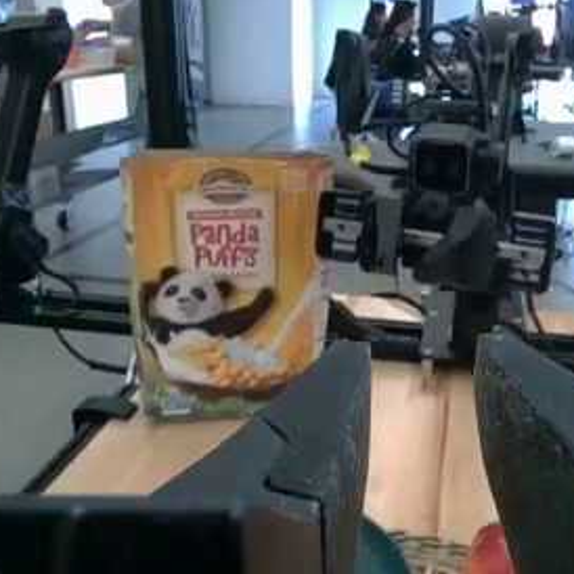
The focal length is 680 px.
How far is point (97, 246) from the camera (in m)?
3.628
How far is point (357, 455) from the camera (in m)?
0.084
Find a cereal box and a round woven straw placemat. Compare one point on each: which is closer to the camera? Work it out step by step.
Cereal box: at (229, 298), depth ≈ 64.7 cm
Round woven straw placemat: at (434, 556), depth ≈ 50.5 cm
Depths: 50.5 < 64.7
Closer: round woven straw placemat
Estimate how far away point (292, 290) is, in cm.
65.4
